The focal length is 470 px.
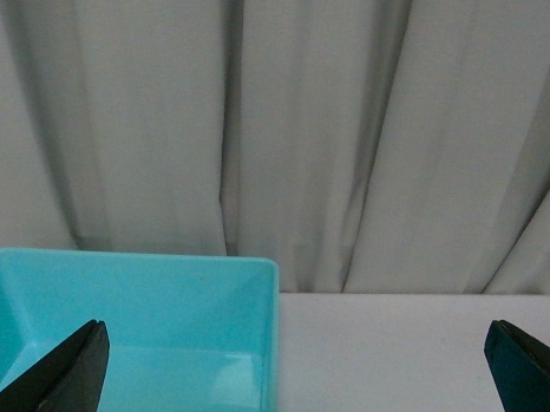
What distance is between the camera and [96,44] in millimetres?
342

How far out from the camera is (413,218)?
44.8 centimetres

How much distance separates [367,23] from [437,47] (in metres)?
0.054

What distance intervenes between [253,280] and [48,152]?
0.692 ft

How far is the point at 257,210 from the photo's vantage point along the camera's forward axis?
43.9 cm

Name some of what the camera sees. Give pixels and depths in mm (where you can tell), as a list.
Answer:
- turquoise plastic bin [224, 278]
- pale curtain [248, 99]: 373 mm

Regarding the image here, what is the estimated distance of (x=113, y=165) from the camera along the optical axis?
15.74 inches

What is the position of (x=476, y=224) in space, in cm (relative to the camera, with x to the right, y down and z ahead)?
(19.0, 1.8, 45.5)

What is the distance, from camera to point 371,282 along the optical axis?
50.5cm

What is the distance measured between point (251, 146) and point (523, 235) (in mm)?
287

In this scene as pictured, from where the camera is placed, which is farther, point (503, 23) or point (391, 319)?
point (391, 319)

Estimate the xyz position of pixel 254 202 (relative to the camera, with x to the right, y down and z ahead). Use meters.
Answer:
(-0.019, -0.003, 0.433)

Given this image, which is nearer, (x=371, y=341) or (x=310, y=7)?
(x=310, y=7)

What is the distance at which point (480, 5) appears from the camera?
0.337 metres

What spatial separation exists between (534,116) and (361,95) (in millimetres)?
141

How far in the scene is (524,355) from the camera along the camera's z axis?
8.9 centimetres

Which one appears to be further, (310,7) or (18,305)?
(18,305)

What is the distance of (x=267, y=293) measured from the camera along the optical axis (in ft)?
1.268
